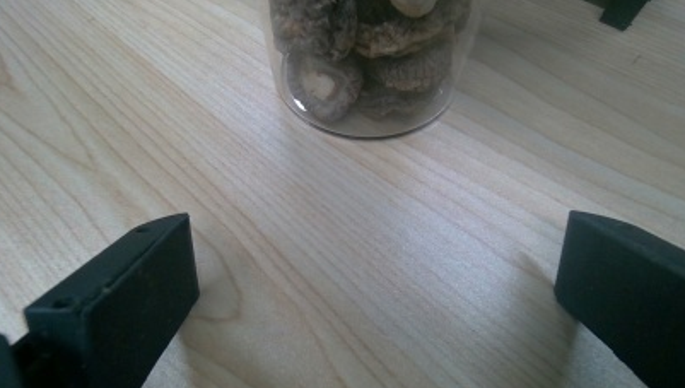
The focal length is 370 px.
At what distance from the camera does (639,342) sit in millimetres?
65

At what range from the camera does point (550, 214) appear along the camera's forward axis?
0.348ft

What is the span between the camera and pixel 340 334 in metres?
0.091

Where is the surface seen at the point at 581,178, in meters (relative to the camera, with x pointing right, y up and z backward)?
(0.072, 0.005, -0.112)

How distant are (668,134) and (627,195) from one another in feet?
0.098

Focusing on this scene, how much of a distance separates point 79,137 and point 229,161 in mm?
51

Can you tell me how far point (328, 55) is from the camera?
3.76 inches

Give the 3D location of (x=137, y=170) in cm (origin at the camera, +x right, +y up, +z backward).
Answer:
(-6.3, 0.7, -11.3)

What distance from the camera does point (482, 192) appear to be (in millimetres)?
109

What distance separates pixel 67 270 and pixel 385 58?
101 millimetres

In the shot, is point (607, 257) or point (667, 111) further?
point (667, 111)

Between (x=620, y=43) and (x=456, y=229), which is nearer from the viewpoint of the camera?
(x=456, y=229)

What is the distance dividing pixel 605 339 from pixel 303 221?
0.242ft

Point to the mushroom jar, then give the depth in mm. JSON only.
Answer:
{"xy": [366, 52], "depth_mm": 94}

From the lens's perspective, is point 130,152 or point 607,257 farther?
point 130,152

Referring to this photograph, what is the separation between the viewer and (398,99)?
0.107 metres

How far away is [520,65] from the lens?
0.133 metres

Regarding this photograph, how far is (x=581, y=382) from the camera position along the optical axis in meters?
0.086
